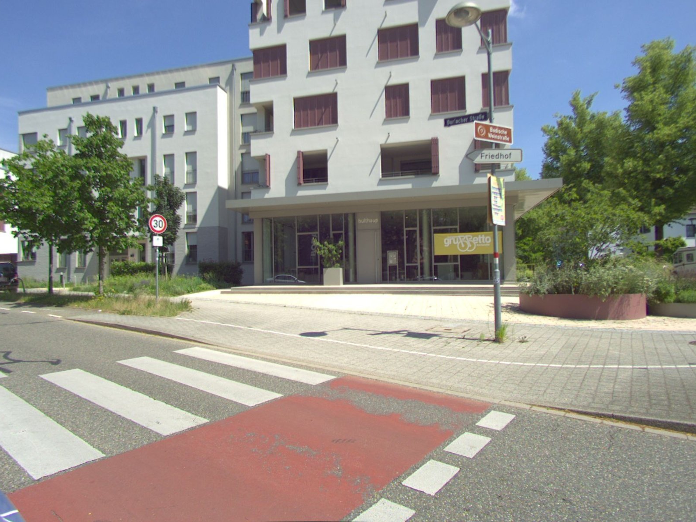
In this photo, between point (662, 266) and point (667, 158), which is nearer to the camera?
point (662, 266)

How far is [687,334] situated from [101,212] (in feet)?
56.1

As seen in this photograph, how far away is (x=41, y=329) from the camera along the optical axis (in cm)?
985

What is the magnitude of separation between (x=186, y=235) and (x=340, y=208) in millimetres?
14531

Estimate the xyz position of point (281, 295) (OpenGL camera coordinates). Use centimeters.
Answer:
(-290, -143, -1860)

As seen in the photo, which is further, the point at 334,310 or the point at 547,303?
the point at 334,310

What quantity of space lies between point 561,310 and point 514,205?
33.9ft

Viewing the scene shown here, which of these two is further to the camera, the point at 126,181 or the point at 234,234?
the point at 234,234

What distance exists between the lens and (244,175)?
31635mm

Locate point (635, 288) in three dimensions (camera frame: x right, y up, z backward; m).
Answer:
(7.03, -0.65, -11.20)

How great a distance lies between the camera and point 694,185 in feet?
70.8

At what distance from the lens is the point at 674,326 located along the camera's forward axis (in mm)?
9901

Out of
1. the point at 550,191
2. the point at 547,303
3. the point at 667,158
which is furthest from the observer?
the point at 667,158

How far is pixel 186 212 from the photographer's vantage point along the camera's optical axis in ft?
101

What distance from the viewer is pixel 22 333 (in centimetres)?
930

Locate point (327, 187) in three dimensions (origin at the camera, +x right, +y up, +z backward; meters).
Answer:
(-1.06, 3.62, -21.94)

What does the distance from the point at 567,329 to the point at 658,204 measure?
672 inches

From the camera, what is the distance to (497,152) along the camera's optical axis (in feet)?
26.5

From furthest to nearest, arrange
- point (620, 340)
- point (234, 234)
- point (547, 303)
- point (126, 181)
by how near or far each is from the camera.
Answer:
point (234, 234) > point (126, 181) > point (547, 303) > point (620, 340)

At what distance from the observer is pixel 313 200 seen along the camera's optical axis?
20.4 m

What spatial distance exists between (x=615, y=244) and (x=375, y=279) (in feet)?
34.0

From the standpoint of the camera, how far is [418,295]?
686 inches

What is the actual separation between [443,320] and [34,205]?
15762 mm
